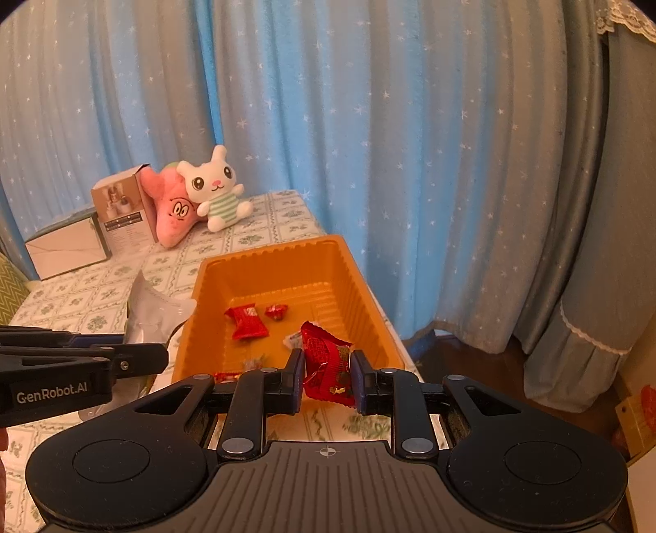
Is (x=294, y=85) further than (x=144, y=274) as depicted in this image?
Yes

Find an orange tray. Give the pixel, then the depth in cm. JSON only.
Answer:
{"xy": [358, 281], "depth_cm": 35.7}

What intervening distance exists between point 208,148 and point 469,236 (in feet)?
2.95

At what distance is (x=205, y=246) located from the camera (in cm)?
60.6

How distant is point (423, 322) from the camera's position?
1245 mm

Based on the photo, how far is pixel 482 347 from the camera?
1198mm

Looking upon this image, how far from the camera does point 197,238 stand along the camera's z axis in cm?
64.7

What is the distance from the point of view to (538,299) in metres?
1.02

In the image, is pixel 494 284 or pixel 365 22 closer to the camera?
pixel 365 22

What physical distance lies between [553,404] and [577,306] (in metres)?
0.45

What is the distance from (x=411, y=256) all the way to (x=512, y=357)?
713 mm

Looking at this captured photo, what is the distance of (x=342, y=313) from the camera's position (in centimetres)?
40.4

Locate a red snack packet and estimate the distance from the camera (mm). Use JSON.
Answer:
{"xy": [328, 361], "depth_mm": 137}

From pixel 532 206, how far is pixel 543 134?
24.1 cm

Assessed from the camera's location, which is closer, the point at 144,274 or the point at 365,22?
the point at 144,274

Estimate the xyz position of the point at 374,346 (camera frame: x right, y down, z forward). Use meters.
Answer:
(0.046, 0.060, 0.289)

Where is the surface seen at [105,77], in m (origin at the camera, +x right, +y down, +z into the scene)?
(-0.726, -0.679, 0.633)

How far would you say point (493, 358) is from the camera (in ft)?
3.88

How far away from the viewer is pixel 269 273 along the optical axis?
451mm
